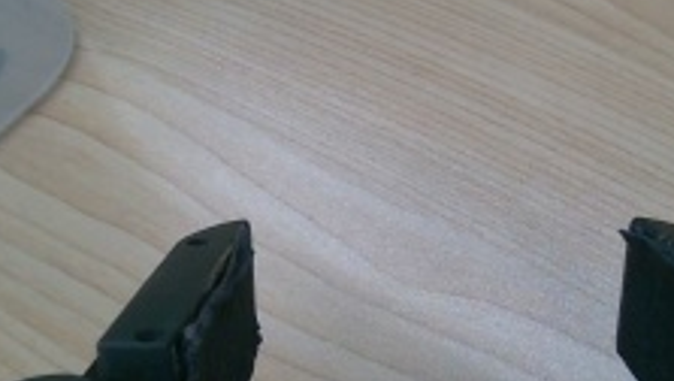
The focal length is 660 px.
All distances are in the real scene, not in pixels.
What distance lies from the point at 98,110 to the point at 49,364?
0.237ft

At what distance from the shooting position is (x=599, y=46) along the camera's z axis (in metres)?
0.178

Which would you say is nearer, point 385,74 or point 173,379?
point 173,379

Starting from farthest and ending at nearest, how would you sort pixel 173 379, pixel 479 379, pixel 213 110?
1. pixel 213 110
2. pixel 479 379
3. pixel 173 379

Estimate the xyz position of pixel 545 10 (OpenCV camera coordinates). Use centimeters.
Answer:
(6.0, -5.2, 18.7)

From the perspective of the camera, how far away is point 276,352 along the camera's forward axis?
140 millimetres

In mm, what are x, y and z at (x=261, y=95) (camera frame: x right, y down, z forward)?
(-20, -26, 182)

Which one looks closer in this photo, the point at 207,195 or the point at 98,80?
the point at 207,195

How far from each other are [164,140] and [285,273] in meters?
0.053

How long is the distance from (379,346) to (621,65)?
10.1 centimetres

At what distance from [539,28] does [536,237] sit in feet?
0.223

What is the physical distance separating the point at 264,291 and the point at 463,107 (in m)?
0.070

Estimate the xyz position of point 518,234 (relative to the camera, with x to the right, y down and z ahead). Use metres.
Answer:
(0.042, 0.010, 0.149)

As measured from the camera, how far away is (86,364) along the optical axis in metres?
0.144

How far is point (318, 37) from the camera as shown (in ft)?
0.627

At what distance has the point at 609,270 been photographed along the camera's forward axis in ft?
0.464

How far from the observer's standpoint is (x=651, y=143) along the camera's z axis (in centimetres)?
15.9

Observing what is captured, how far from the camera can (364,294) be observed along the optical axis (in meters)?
0.145

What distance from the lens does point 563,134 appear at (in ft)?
0.534

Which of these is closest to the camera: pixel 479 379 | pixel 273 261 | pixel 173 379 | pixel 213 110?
pixel 173 379

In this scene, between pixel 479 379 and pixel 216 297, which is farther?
pixel 479 379

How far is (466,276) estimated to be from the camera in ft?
0.476

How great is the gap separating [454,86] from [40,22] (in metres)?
0.128
